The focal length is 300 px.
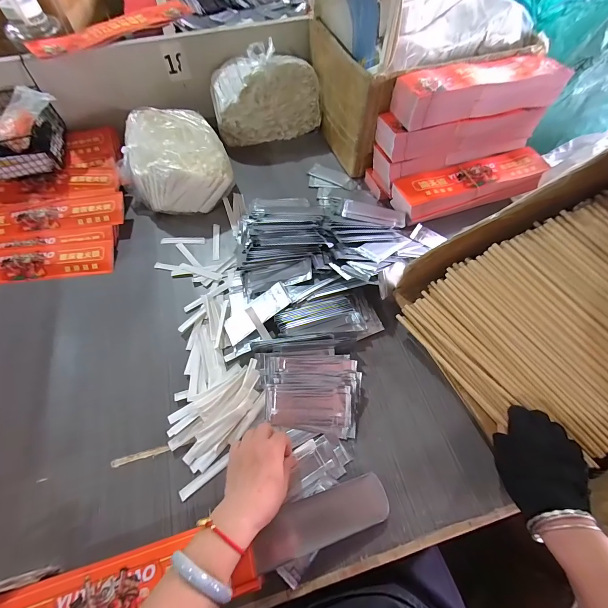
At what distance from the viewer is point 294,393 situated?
44.9 cm

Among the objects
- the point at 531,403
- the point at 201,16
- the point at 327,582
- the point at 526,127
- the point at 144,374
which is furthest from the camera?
the point at 201,16

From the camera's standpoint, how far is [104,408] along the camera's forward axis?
18.29 inches

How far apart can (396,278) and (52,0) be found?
3.083 ft

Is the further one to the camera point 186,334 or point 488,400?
point 186,334

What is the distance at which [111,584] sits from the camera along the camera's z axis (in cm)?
33.9

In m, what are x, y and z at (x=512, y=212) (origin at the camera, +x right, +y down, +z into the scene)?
(0.304, -0.133, 0.442)

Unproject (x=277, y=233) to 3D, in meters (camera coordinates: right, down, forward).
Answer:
(-0.046, -0.123, 0.529)

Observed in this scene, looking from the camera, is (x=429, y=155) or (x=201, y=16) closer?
(x=429, y=155)

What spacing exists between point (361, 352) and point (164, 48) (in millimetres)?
753

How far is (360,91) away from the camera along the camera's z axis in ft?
1.859

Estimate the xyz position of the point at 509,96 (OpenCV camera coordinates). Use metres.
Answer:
(0.386, -0.391, 0.570)

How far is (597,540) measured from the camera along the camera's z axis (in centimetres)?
29.8

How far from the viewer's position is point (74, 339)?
1.728 feet

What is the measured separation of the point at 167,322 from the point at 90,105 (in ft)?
1.779

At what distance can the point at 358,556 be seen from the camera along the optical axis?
38.0 centimetres

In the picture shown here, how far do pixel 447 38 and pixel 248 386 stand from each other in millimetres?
761

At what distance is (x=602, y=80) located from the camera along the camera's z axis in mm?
700

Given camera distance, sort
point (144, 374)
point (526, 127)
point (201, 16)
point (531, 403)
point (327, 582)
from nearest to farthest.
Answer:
point (327, 582) → point (531, 403) → point (144, 374) → point (526, 127) → point (201, 16)

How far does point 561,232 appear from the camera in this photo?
1.468 feet

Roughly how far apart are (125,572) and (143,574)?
21 millimetres

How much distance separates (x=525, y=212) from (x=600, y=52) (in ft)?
1.753
